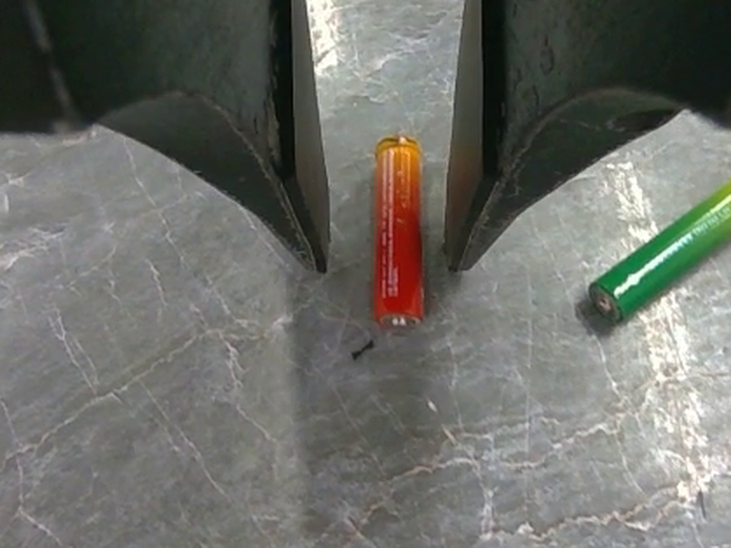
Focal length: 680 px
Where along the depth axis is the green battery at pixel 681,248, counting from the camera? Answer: Approximately 14.0 cm.
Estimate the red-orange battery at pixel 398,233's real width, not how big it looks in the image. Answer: Approximately 1.0 cm.
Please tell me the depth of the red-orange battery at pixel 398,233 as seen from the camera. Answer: Approximately 14.5 cm.
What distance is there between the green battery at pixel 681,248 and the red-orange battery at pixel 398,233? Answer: Approximately 5.8 cm.
